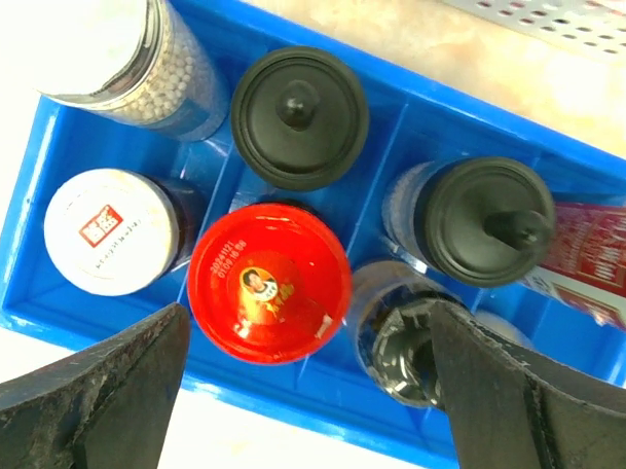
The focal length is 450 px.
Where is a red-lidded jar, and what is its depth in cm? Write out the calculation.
Pixel: (268, 267)
Edges: (188, 283), (351, 283)
Size in pixels = 351 - 188 = 163 px
Real size ≈ 6.5 cm
Depth = focal length · real size / size in pixels = 450 · 6.5 / 163 = 17.9 cm
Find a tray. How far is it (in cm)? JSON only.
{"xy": [432, 123], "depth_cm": 26.0}
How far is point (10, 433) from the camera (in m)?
0.061
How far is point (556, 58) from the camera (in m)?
0.307
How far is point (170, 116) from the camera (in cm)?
21.5
